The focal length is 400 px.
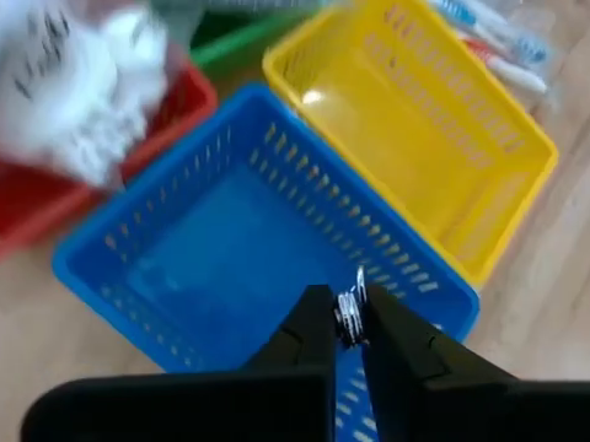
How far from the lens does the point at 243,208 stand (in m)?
0.219

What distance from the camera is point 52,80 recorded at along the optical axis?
14.5 centimetres

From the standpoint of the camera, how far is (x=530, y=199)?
20.5cm

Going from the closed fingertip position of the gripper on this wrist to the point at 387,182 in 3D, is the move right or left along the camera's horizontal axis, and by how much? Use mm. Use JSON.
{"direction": "right", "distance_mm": 47}

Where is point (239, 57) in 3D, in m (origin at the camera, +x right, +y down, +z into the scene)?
(-0.026, -0.076, 0.186)

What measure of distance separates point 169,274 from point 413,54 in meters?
0.189

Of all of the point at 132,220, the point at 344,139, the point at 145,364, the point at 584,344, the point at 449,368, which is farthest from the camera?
the point at 584,344

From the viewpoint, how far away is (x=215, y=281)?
0.209 meters

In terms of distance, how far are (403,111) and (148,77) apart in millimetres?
169

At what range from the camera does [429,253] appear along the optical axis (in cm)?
18.8

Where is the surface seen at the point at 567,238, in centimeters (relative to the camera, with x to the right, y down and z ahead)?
(22.0, 1.4, 31.0)

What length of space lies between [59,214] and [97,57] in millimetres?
59

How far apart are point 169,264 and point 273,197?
0.066 m

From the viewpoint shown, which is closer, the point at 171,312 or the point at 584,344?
the point at 171,312

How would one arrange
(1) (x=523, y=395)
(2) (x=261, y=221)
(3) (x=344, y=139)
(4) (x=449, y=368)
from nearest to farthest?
(1) (x=523, y=395)
(4) (x=449, y=368)
(2) (x=261, y=221)
(3) (x=344, y=139)

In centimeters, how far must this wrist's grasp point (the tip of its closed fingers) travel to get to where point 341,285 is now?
11.9

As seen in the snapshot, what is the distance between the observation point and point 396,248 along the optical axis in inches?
7.73

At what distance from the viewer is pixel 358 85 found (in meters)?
0.266

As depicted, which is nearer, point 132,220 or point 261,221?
point 132,220

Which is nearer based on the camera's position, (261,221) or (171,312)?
(171,312)

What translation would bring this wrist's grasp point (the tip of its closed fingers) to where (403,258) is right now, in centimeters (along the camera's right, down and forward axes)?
(4.0, -0.1, 8.9)

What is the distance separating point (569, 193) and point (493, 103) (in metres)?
0.156

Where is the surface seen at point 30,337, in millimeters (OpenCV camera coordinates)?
(-117, 51, 179)

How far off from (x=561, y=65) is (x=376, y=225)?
300 mm

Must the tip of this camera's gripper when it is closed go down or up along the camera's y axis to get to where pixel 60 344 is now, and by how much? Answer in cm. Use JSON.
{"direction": "down", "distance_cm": 3.6}

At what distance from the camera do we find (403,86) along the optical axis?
255 millimetres

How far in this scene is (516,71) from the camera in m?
0.323
